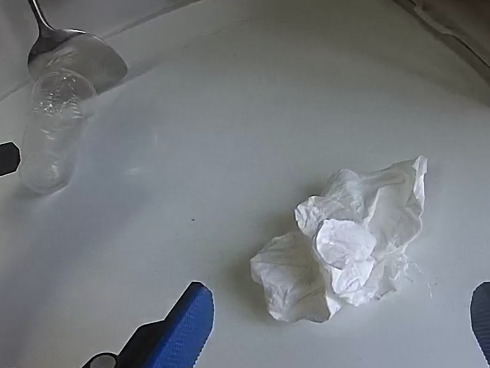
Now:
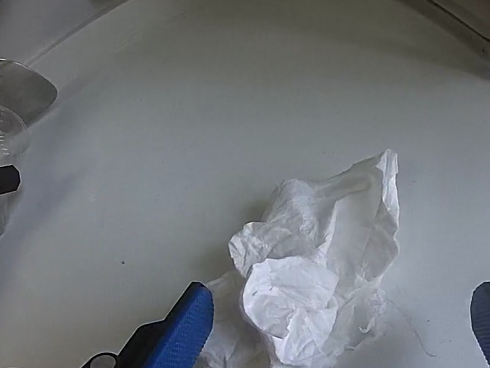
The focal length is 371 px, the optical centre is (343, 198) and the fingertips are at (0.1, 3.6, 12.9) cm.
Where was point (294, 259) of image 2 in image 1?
[349, 222]
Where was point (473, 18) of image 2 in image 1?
out of view
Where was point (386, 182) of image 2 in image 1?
[417, 178]
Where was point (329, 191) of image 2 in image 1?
[373, 181]
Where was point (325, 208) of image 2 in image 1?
[369, 192]
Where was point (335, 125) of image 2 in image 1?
[378, 133]
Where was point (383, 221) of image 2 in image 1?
[412, 206]
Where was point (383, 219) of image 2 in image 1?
[412, 204]
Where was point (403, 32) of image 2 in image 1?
[437, 65]
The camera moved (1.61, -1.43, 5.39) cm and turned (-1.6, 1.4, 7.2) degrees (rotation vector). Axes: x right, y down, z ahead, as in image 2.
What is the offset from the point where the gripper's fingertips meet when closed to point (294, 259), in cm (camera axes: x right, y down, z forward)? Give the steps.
Match in image 1: (349, 222)
Lens distortion: small
Without the rotation = (349, 222) rotated by (1.6, -1.4, -7.2) degrees = (342, 211)
Shift in x = 342 - 294 = 48 px
Pixels from centre = 342 - 343 = -1 px
Depth = (focal length * move right - pixels from centre * move ahead) / shift = (371 * 1.61 - (-1) * 5.39) / 48 = (597.31 - (-5.39)) / 48 = 602.7 / 48 = 12.6 cm
Right of the camera = (x - centre x) * depth / focal length = (294 - 343) * 12.6 / 371 = -1.7 cm
Down from the camera = (y - centre y) * depth / focal length = (259 - 198) * 12.6 / 371 = 2.1 cm
From the fingertips = (right, down, depth) - fingertips = (-1.7, 2.1, 12.6) - (0.1, 3.6, 12.9) = (-1.8, -1.5, -0.3) cm
Is that point where the fingertips would close? maybe
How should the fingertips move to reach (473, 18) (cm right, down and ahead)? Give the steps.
Match in image 1: out of view, so can't triangulate
Depth by eye: about 19.9 cm
Right of the camera: about 8.0 cm
Down from the camera: about -11.0 cm
From the fingertips = (right, down, depth) - fingertips = (8.0, -11.0, 19.9) - (0.1, 3.6, 12.9) = (7.9, -14.6, 7.0) cm
Is that point where the fingertips would close? no
